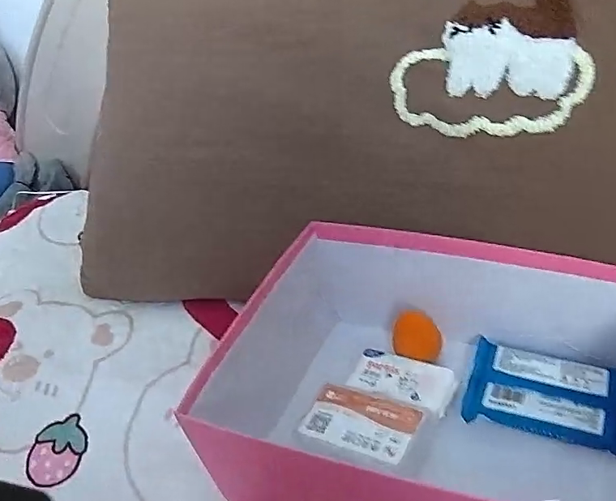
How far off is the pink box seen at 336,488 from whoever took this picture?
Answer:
I'd say 31.2 cm.
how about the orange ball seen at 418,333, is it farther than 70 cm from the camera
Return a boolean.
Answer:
False
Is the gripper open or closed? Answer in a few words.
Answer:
Can't tell from this view
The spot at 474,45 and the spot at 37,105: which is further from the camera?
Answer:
The more distant is the spot at 37,105.
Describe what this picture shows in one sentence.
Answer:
A pink box with a pale interior holds a small orange round object, a blue packet and two small labelled packages, in front of a brown cushion-like object on a white cloth printed with bears and a strawberry.
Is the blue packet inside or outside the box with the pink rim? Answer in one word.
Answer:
Inside
